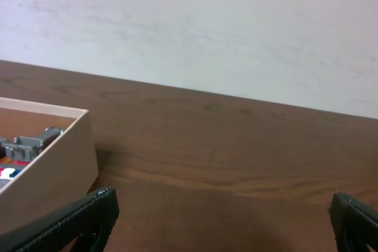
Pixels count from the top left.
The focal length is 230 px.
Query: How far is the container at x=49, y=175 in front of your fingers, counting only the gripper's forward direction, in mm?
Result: Approximately 95 millimetres.
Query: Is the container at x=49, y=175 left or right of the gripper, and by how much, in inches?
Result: 6.2 inches left, roughly.
